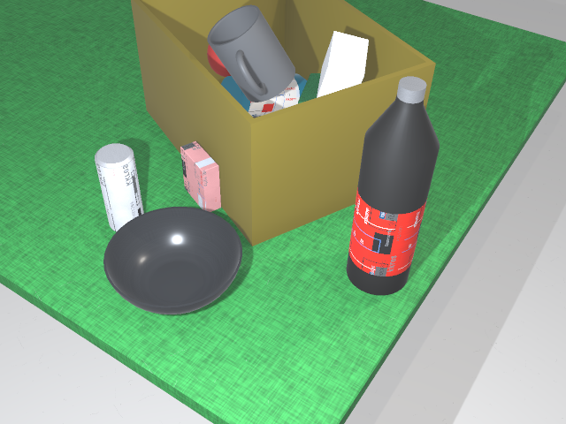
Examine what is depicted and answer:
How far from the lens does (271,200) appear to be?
0.912 metres

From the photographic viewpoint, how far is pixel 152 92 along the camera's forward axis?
1.123 m

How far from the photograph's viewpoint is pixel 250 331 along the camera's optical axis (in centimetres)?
84.2

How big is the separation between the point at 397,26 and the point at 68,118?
749 mm

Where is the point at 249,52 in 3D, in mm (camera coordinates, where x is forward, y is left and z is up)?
(892, 46, 220)

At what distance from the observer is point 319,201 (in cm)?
97.3

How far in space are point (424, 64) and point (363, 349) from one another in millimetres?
405

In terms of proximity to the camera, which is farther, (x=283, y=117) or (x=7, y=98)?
(x=7, y=98)

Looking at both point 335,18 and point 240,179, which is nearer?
point 240,179

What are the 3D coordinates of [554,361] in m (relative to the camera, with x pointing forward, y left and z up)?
(1.622, -0.681, -0.375)

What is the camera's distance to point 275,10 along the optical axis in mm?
1202

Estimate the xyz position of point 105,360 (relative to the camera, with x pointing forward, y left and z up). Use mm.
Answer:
(1590, 436, -366)

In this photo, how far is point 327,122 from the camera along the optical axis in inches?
34.41

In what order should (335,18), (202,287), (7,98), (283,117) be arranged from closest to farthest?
(283,117)
(202,287)
(335,18)
(7,98)

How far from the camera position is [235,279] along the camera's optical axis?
906 mm

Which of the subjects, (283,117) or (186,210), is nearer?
(283,117)

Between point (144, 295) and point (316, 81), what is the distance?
437mm

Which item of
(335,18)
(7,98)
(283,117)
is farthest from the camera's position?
(7,98)

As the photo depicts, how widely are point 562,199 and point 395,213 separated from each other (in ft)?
4.896

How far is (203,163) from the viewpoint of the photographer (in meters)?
0.953

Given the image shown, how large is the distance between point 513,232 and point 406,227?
1.270 m

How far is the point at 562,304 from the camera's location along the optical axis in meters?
1.757

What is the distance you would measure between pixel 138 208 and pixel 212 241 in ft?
0.403
